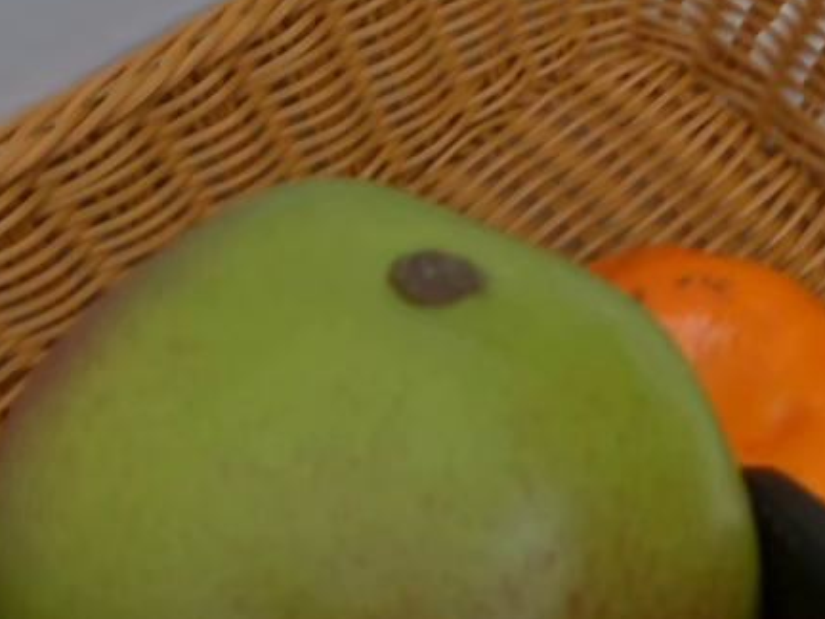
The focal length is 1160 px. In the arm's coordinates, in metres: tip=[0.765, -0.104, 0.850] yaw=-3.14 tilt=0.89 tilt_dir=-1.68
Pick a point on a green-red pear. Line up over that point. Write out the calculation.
Green-red pear: pixel (363, 469)
Going straight down, the gripper lands at: (360, 507)
Gap right in the image ≈ -0.006 m
Gap up in the image ≈ -0.007 m (measured in the arm's xy plane; from this camera angle, the point appears above the landing spot)
Image right, in the arm's axes = (cos(yaw), sin(yaw)) = (cos(-3.14), sin(-3.14)) = (-1.000, -0.002)
Image up, in the arm's axes = (-sin(yaw), cos(yaw)) = (0.002, -1.000)
Move = gap right × image right + gap up × image up = -0.006 × (-1.000, -0.002) + (-0.007) × (0.002, -1.000) = (0.006, 0.007) m
Goal = tip + move = (0.765, -0.104) + (0.006, 0.007) = (0.771, -0.097) m
Length of the move = √(0.006² + 0.007²) = 0.009 m
Lined up to begin with (within 0.02 m)? 0.009 < 0.02, so yes
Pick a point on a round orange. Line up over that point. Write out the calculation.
Round orange: pixel (764, 362)
Going straight down, the gripper lands at: (360, 507)
Gap right in the image ≈ 0.078 m
Gap up in the image ≈ 0.039 m
Image right, in the arm's axes = (cos(yaw), sin(yaw)) = (cos(-3.14), sin(-3.14)) = (-1.000, -0.002)
Image up, in the arm's axes = (-sin(yaw), cos(yaw)) = (0.002, -1.000)
Move = gap right × image right + gap up × image up = 0.078 × (-1.000, -0.002) + 0.039 × (0.002, -1.000) = (-0.078, -0.039) m
Goal = tip + move = (0.765, -0.104) + (-0.078, -0.039) = (0.687, -0.143) m
Length of the move = √((-0.078)² + (-0.039)²) = 0.087 m
Lined up to begin with (within 0.02 m)? 0.087 ≥ 0.02, so no
